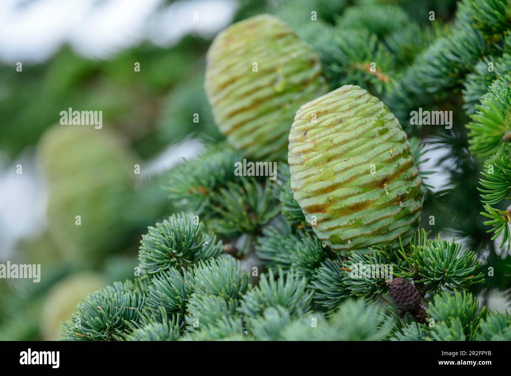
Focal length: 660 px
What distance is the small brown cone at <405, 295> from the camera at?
About 0.296 meters.
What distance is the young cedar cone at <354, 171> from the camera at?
About 0.313 meters.
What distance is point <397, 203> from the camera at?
About 0.316 meters.
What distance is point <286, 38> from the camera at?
About 0.395 meters.
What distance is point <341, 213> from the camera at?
About 0.317 meters.
